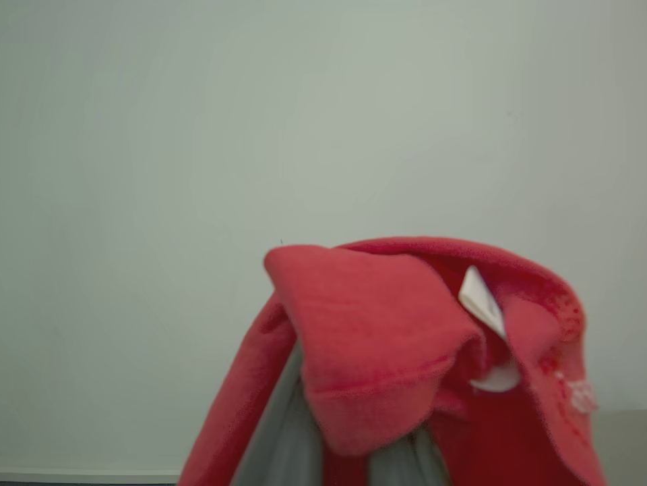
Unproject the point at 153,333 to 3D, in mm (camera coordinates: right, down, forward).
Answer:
(-345, 185, 676)

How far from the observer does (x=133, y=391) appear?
0.679m

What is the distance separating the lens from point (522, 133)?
2.411ft

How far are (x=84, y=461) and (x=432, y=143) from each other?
1.009 metres

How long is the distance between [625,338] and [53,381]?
1402mm

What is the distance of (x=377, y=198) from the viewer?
0.712m

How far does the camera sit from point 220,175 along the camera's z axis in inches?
26.45

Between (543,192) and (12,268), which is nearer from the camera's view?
(12,268)

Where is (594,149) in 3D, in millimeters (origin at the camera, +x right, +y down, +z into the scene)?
(665, -233, 758)

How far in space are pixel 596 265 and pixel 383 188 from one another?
615mm

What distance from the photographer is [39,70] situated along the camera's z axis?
0.622m

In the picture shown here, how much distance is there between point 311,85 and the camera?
0.677 metres

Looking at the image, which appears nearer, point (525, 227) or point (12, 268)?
point (12, 268)

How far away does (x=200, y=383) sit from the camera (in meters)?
0.696

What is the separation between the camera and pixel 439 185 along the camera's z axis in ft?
2.377

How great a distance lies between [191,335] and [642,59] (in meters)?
1.252

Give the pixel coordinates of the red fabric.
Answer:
(393, 337)
